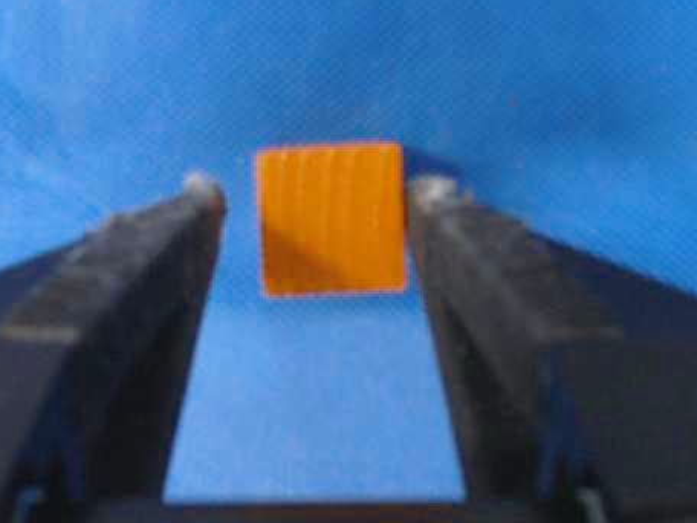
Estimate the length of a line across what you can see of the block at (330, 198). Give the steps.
Physical size ≈ 2.5 cm
Edges: (328, 146), (335, 292)
Size in pixels = √((335 − 328)² + (292 − 146)²) = 146 px
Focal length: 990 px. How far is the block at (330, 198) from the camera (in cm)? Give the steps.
Depth = focal length × physical size ÷ size in pixels = 990 × 2.5 ÷ 146 = 17.0 cm
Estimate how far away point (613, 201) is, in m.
0.191
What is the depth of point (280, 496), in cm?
19.7
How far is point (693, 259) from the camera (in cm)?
19.2
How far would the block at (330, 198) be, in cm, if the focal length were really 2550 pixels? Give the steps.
Depth = focal length × physical size ÷ size in pixels = 2550 × 2.5 ÷ 146 = 43.7 cm
